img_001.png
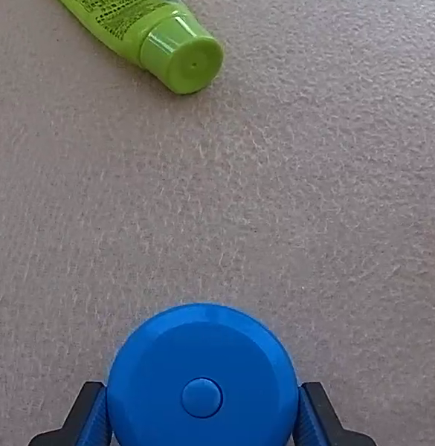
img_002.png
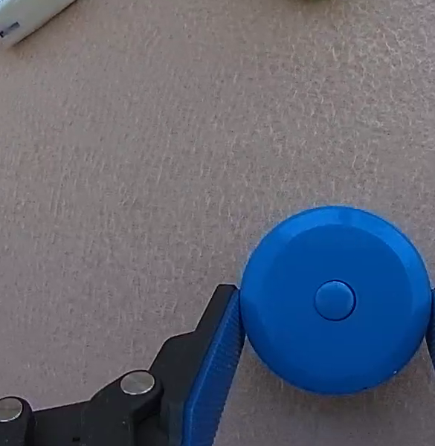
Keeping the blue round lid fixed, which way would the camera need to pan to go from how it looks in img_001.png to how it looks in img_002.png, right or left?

left

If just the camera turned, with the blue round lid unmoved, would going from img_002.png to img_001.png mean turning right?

yes

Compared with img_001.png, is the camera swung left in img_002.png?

yes

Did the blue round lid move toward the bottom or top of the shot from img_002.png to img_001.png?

bottom

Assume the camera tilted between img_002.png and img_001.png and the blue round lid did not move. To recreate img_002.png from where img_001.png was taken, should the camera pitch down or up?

down

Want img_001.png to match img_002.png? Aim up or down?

down

